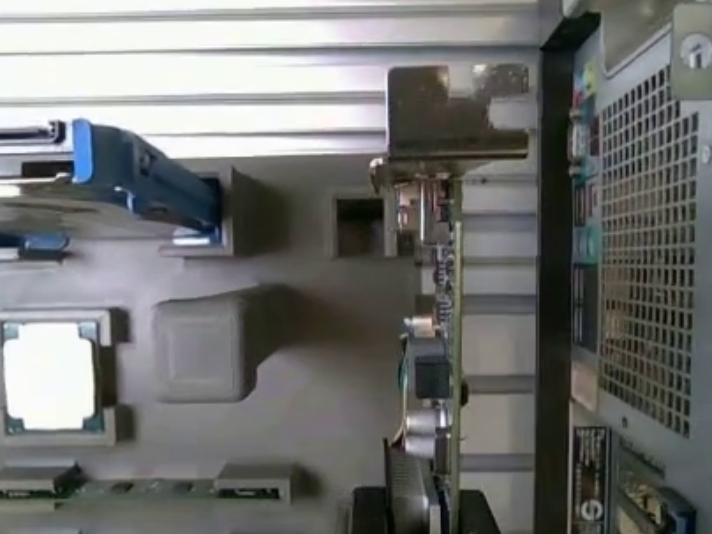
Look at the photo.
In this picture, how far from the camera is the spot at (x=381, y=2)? 341 mm
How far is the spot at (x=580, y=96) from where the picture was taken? 306 mm
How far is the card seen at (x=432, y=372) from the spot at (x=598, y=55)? 192 mm
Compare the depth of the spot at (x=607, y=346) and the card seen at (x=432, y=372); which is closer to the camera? the card seen at (x=432, y=372)
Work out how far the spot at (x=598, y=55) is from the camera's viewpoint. 285 mm
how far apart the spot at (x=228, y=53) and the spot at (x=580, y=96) 167 mm
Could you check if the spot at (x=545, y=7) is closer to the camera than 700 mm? yes
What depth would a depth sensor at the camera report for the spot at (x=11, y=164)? 185 mm
